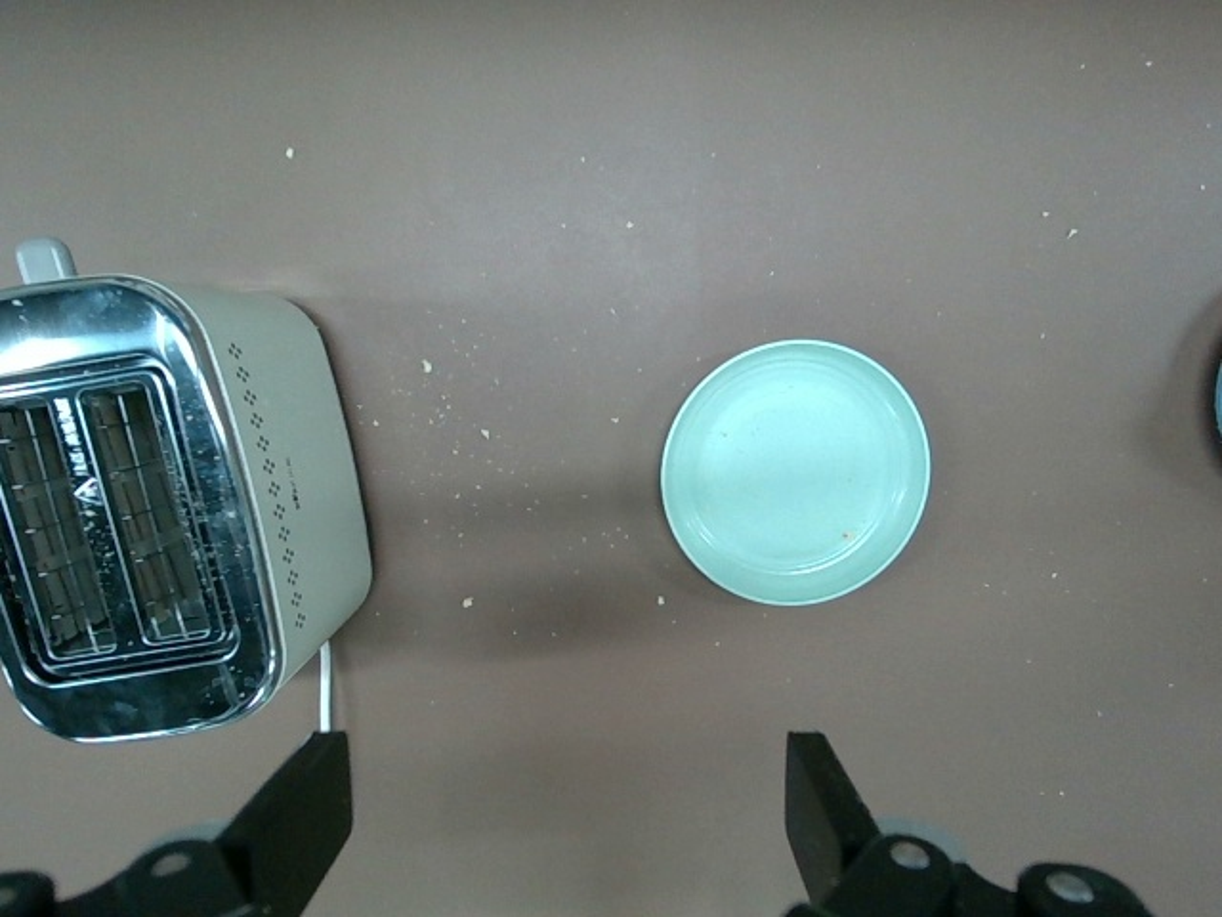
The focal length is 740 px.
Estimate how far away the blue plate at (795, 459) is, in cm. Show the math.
Real span ≈ 19.9 cm
Edge pixels: (699, 568), (891, 376)
Span in the image = √((891 − 699)² + (568 − 376)²) = 272 px
Depth = focal length × real span ÷ span in the image = 740 × 19.9 ÷ 272 = 54.1 cm
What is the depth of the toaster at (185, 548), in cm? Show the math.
Real span ≈ 24.0 cm
Edge pixels: (185, 285), (185, 730)
Span in the image = 730 − 285 = 445 px
Depth = focal length × real span ÷ span in the image = 740 × 24.0 ÷ 445 = 39.9 cm
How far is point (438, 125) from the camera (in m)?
0.522
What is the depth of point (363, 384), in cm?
55.2
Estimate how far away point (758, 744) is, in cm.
60.4
